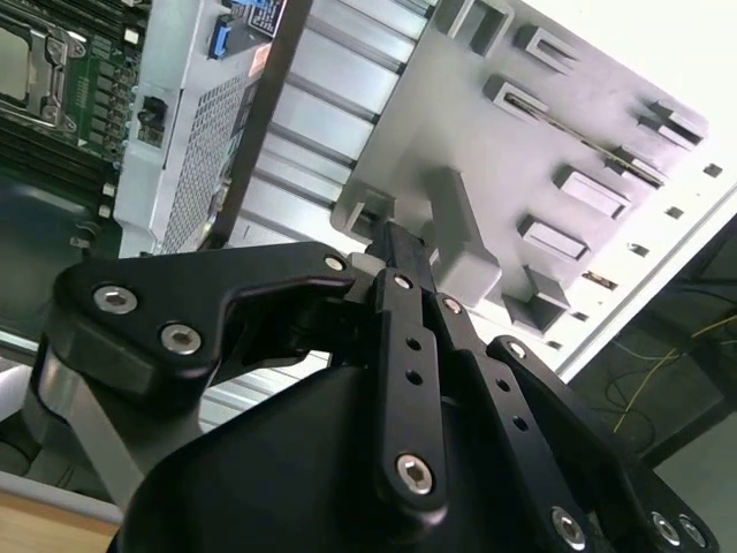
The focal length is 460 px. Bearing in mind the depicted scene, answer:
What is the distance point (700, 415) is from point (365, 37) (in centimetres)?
195.1

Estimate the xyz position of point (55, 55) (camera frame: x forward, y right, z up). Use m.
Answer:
(0.307, -0.212, 0.148)

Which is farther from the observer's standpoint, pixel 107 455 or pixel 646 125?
pixel 646 125

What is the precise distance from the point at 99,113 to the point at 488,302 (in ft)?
1.154

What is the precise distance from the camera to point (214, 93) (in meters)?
0.220

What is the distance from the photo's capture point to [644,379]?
61.34 inches

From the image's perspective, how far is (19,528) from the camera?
91.9cm

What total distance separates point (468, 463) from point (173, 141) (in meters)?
0.170

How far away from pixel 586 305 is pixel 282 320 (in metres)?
0.387

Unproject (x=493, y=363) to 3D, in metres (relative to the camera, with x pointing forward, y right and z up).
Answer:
(0.104, 0.029, -0.021)

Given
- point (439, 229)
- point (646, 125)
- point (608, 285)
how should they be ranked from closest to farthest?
point (439, 229)
point (646, 125)
point (608, 285)

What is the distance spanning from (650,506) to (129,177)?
20.7 cm

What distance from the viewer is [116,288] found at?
0.076 m

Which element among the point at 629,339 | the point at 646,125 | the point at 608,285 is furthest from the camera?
the point at 629,339

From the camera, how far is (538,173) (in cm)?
35.1

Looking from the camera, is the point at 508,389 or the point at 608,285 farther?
the point at 608,285

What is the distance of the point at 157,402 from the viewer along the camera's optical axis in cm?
7.0

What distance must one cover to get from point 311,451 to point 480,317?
0.386 meters

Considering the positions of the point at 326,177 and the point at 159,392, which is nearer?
the point at 159,392

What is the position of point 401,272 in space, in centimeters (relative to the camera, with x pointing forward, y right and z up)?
(12.9, 1.0, 0.0)

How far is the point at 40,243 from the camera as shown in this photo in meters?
0.328

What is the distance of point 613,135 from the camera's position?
1.094 ft

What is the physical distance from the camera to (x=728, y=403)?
1.589m
